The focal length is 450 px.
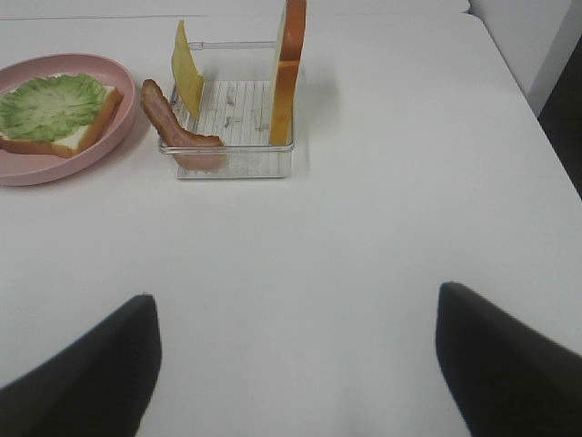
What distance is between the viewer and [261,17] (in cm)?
68.1

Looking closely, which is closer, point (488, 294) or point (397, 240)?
point (488, 294)

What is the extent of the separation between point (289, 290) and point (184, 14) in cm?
49.6

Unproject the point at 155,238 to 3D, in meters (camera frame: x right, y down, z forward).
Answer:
(-0.128, 0.034, 0.429)

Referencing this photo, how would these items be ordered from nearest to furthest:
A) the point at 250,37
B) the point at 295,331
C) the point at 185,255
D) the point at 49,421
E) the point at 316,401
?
the point at 49,421 → the point at 316,401 → the point at 295,331 → the point at 185,255 → the point at 250,37

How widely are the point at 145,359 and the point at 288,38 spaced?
1.200 ft

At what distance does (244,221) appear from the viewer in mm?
439

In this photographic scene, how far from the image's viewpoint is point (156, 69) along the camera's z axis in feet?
1.978

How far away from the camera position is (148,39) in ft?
2.130

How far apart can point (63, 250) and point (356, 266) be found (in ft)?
0.880

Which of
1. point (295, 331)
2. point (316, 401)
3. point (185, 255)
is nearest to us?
point (316, 401)

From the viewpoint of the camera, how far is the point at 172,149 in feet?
1.445

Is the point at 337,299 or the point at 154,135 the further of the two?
the point at 154,135

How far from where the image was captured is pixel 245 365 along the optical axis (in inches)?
13.75

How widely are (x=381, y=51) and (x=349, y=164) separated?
8.68 inches

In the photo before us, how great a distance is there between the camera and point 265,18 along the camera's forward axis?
0.678 meters

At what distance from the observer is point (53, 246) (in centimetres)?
42.5

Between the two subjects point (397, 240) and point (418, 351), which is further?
point (397, 240)

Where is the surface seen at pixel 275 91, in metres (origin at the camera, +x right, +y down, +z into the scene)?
(-0.015, -0.109, 0.446)

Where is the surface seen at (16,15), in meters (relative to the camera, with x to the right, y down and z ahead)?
(-0.416, -0.282, 0.695)

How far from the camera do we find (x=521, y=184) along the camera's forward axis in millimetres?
464

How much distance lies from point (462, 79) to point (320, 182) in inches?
9.95

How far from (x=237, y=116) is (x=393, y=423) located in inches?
14.36
